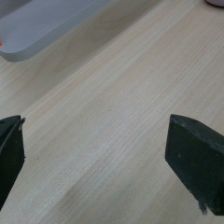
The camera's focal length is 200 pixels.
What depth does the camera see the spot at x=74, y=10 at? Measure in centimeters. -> about 24.3 centimeters
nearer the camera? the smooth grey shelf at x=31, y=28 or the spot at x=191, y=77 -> the spot at x=191, y=77
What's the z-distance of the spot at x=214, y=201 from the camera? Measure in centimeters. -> about 7.4 centimeters
